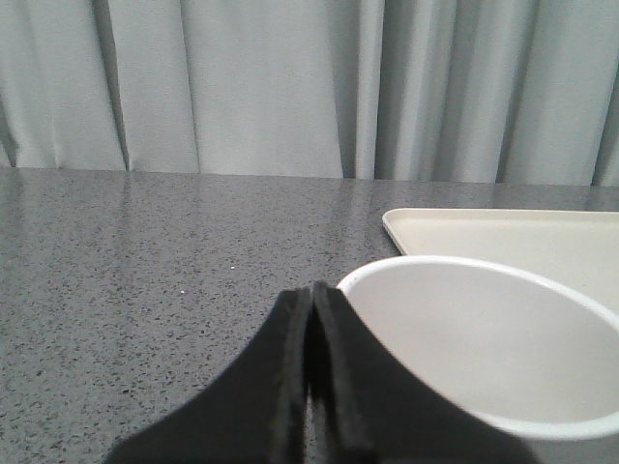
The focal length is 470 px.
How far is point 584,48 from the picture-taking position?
0.612 m

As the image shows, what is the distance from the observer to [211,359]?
260 mm

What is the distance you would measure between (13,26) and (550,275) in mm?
611

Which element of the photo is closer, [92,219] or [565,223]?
[92,219]

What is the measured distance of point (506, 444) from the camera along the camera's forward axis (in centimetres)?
5.8

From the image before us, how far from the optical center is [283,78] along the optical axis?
0.586 m

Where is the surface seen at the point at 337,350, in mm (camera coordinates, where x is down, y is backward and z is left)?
(25, -86, -5)

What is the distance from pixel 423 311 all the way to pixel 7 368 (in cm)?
21.1

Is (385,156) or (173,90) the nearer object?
(173,90)

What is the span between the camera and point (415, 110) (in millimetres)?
625

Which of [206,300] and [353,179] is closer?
[206,300]

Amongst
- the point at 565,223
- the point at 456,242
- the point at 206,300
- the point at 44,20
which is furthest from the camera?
the point at 44,20

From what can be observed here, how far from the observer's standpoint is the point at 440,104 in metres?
0.648

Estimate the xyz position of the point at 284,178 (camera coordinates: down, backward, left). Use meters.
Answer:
(-0.042, -0.616, 0.033)

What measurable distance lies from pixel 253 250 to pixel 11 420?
213mm

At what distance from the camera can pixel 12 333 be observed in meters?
0.274

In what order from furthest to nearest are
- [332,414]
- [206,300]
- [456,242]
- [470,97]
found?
[470,97]
[456,242]
[206,300]
[332,414]

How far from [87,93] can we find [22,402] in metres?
0.434

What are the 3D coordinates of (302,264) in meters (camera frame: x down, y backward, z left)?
(0.043, -0.376, 0.006)

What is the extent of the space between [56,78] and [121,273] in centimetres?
32.9

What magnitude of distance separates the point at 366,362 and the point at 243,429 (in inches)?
1.08

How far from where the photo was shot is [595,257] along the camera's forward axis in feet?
1.362

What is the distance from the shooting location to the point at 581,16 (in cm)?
60.2
